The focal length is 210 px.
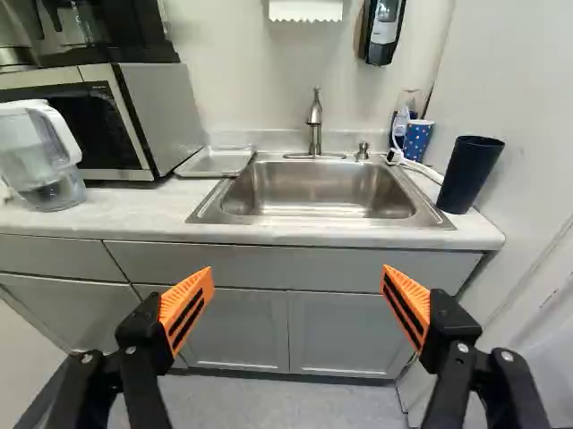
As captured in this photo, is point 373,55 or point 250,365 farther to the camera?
point 250,365

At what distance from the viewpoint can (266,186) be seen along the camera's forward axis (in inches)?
35.76

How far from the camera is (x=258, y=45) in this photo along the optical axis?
2.530 ft

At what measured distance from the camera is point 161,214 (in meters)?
0.549

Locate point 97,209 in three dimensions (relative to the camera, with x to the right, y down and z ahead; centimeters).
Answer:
(-53.5, -3.6, 56.8)

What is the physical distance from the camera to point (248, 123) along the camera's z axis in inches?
36.75

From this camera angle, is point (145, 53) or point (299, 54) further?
point (299, 54)

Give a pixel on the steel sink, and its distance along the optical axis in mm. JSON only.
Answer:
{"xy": [318, 191], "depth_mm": 910}

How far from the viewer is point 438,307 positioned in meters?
0.122

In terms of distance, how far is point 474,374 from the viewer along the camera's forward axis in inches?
3.91

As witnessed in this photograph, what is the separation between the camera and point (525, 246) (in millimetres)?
408

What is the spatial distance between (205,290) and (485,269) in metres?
0.630

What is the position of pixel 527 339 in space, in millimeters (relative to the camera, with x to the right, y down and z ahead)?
(476, 238, 417)

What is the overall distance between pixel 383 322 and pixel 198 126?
102.2cm

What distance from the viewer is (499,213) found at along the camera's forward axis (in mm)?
473

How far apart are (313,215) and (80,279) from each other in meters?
0.794

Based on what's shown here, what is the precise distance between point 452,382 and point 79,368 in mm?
165
